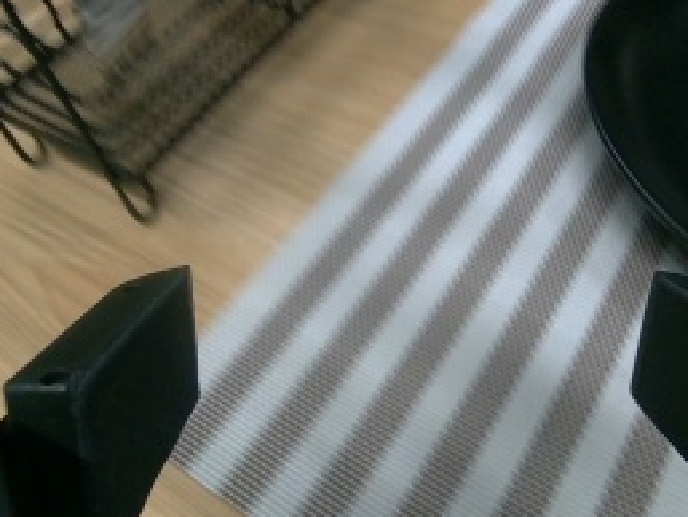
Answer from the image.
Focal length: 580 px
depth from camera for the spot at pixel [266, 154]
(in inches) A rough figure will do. 9 inches
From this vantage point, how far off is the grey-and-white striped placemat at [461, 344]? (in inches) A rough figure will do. 7 inches
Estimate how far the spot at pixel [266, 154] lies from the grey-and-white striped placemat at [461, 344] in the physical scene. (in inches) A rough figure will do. 4 inches
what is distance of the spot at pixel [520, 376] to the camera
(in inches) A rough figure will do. 7 inches
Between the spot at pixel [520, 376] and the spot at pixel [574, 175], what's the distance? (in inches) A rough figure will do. 3 inches
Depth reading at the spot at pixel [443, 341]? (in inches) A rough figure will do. 7 inches
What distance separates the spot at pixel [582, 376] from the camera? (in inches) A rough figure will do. 7 inches
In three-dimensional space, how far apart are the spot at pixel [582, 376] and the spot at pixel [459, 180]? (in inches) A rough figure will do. 3 inches
